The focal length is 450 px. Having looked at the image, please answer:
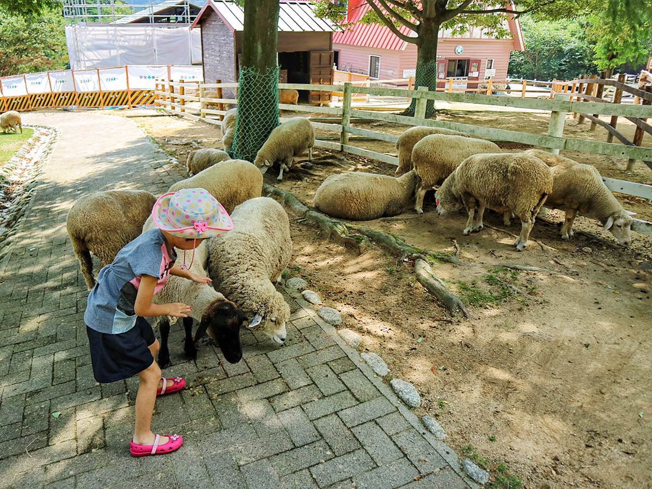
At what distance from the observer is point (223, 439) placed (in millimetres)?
2805

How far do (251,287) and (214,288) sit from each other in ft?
1.18

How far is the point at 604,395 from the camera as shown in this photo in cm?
312

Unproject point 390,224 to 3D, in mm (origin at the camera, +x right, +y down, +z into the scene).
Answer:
(936, -290, 6594)

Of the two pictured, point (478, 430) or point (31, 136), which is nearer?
point (478, 430)

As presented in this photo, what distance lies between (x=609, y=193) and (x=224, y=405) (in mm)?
5228

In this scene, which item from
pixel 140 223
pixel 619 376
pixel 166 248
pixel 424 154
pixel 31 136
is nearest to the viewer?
pixel 166 248

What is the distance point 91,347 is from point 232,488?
45.6 inches

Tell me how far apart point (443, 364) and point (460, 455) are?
0.88m

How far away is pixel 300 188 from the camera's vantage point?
8.35m

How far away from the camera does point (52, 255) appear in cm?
588

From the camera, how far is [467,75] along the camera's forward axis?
107 ft

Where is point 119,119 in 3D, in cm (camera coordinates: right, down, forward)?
(-876, -530, 1924)

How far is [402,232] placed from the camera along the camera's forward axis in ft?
20.4

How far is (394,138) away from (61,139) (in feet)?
40.4

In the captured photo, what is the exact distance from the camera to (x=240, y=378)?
337cm

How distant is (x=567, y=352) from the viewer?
3.54 metres

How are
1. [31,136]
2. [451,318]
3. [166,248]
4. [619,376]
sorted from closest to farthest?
1. [166,248]
2. [619,376]
3. [451,318]
4. [31,136]

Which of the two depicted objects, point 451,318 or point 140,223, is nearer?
point 451,318

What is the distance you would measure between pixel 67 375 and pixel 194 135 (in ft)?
39.6

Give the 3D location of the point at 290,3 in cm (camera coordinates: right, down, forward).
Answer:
(-166, -1125, 2110)

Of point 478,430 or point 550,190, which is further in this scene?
point 550,190

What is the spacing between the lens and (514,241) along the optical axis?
5807 mm
